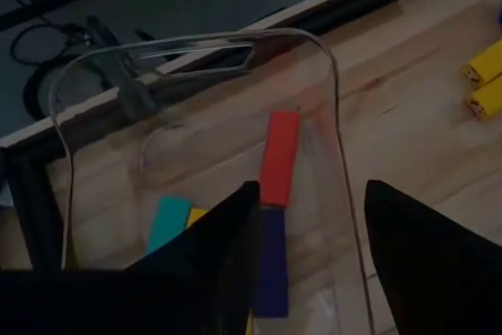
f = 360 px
the purple bar located at (273,270) forward distance from tips along the approach axis (meters) = 0.114
forward reach from fingertips to the red bar located at (280,159) (meters) = 0.164
the purple bar located at (273,270) lateral displacement from the jaws (meters; count right as positive) = -0.019
the red bar located at (280,159) horizontal side vs hand = left
